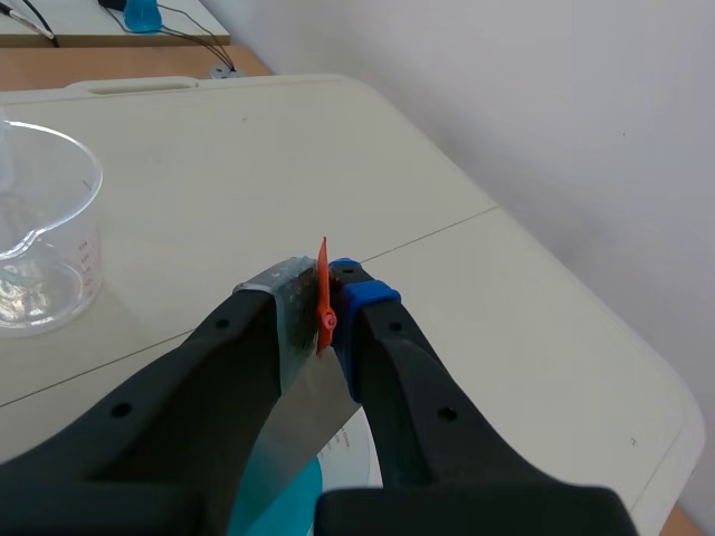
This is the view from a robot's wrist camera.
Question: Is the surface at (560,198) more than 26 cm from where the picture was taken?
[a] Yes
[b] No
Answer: a

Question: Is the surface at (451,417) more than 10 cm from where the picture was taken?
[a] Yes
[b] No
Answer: b

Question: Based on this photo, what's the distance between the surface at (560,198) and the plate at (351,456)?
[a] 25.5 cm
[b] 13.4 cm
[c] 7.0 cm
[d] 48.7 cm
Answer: d

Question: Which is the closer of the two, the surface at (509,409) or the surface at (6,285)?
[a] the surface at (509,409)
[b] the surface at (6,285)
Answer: b

